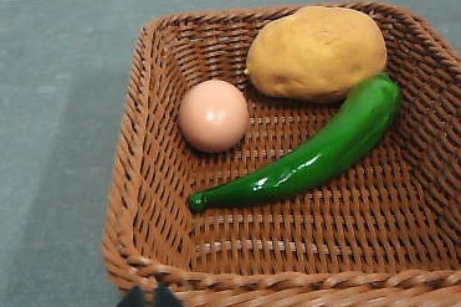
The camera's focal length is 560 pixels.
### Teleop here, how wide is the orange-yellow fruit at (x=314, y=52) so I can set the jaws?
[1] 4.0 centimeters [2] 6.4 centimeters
2

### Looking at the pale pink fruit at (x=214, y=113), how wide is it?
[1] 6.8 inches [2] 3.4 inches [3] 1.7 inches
3

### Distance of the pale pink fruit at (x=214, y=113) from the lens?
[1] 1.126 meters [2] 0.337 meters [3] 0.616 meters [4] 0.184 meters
2

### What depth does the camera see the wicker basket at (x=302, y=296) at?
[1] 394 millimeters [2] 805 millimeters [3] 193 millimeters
3

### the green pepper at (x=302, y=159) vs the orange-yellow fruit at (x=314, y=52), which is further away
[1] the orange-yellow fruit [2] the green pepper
1

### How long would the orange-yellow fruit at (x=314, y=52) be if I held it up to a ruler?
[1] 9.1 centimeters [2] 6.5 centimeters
1

